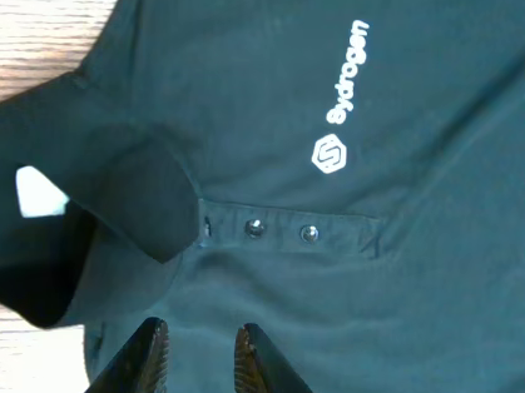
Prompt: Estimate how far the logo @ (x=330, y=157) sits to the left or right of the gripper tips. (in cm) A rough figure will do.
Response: Right 8 centimetres.

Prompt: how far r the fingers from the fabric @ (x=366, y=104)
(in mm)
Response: 223 millimetres.

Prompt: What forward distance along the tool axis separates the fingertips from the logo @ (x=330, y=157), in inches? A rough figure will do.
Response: 7 inches.

